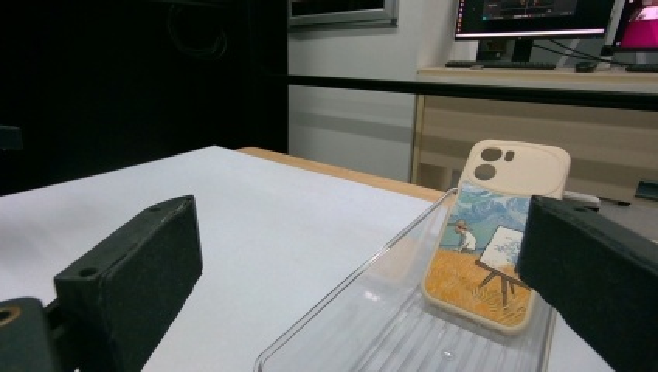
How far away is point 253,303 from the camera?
27.9 cm

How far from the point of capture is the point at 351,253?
0.350 m

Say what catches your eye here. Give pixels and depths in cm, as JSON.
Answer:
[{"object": "tray", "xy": [365, 326], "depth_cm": 22.4}, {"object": "wooden desk", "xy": [543, 117], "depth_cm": 123.4}]

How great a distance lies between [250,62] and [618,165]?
4.945ft

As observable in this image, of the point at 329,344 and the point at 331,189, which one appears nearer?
the point at 329,344

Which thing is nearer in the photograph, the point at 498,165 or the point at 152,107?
the point at 498,165

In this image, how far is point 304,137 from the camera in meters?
1.949

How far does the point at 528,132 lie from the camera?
4.213ft

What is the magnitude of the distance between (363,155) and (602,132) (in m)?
0.964

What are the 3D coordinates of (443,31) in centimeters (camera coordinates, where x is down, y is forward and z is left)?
(-72.5, 158.0, -54.2)

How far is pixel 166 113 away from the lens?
4.777 ft

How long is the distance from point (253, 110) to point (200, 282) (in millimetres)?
1434

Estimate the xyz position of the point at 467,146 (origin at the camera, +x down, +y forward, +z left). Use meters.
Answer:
(-0.167, 1.445, -0.601)

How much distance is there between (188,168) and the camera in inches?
23.93

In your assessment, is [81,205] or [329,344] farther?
[81,205]

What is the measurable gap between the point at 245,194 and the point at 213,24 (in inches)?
52.62

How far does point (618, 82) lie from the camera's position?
1.063 m

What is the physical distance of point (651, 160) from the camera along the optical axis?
1.092m
